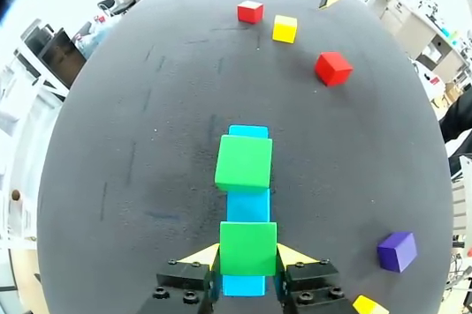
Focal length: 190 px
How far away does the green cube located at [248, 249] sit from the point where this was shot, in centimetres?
About 10 centimetres.
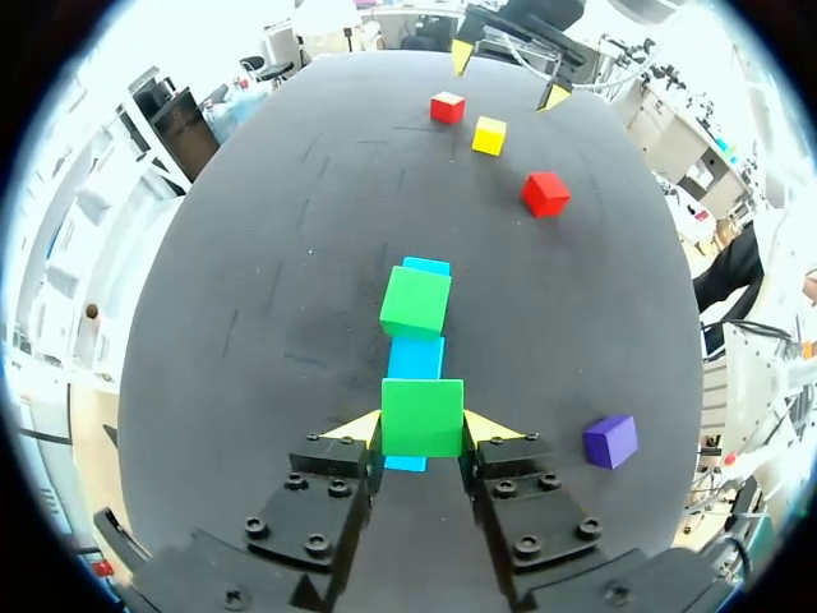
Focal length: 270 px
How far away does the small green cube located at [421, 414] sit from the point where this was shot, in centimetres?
About 10 centimetres.
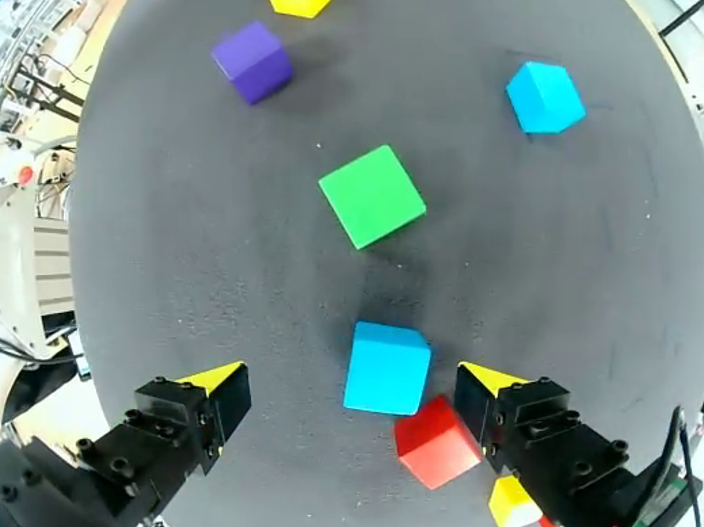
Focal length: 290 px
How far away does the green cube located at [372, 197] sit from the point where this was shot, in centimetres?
About 10 centimetres.
